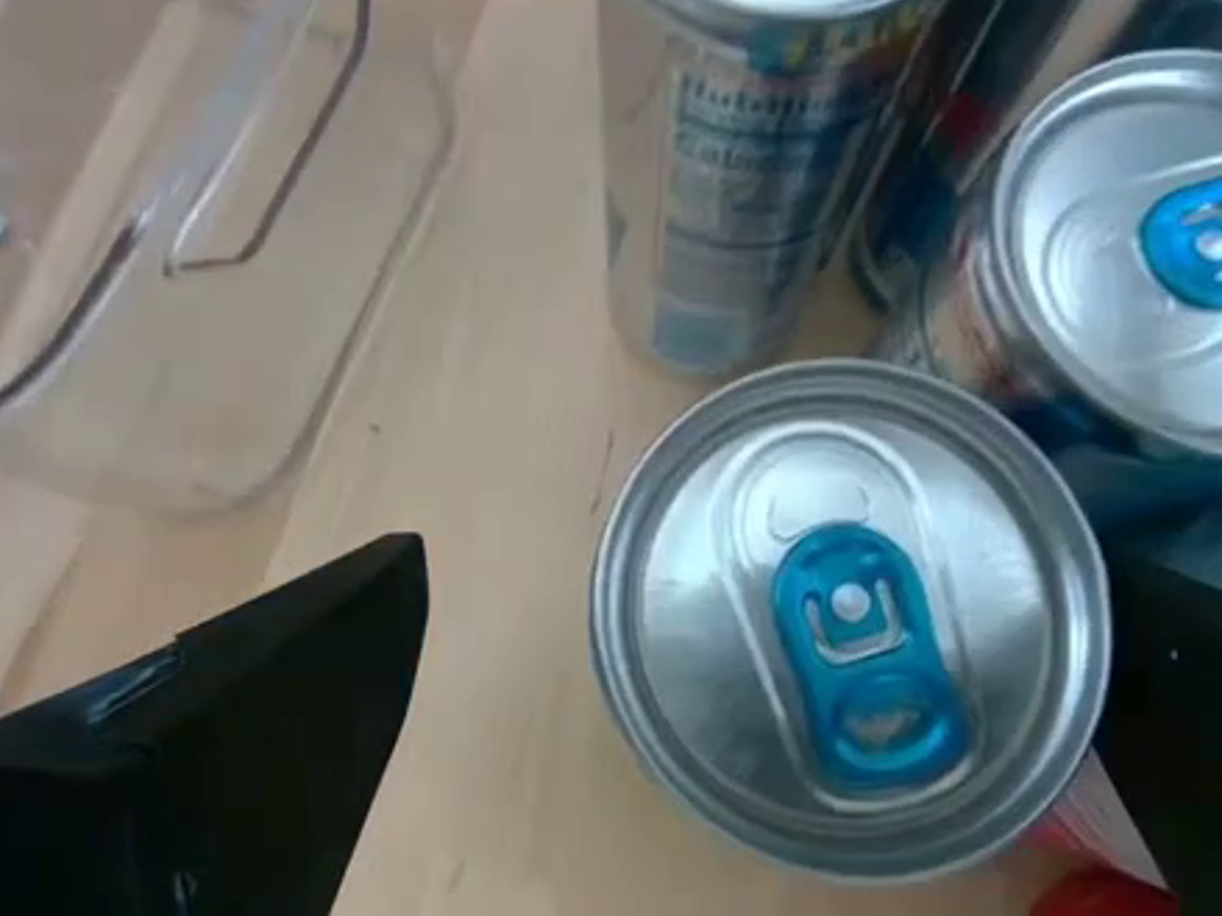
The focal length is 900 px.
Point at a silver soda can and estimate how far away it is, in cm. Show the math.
Pixel: (853, 591)
Endpoints: (606, 537), (1099, 701)
Apparent size = √((1099 − 606)² + (701 − 537)²) = 520 px
Real size ≈ 5.0 cm
Distance = focal length × real size / apparent size = 900 × 5.0 / 520 = 8.7 cm
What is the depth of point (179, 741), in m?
0.061
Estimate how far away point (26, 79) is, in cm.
26.4
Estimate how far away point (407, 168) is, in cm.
25.6
